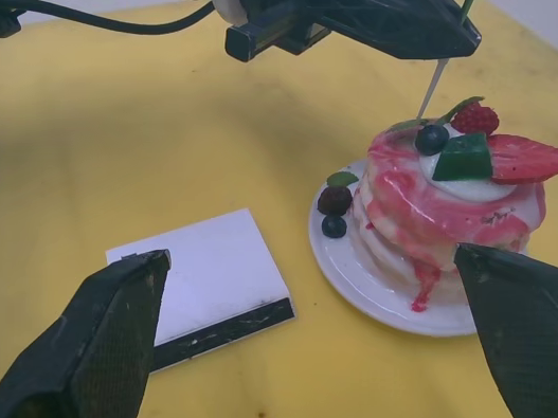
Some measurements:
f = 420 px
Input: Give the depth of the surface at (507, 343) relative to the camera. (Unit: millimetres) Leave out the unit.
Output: 80
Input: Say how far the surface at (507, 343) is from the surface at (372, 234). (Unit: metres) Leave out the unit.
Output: 0.127
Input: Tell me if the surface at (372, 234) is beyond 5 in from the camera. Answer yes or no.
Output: yes
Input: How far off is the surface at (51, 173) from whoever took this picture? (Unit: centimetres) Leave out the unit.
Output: 27.2
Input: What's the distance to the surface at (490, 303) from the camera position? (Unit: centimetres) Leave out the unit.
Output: 8.6
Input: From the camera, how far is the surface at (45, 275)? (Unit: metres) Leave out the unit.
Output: 0.224
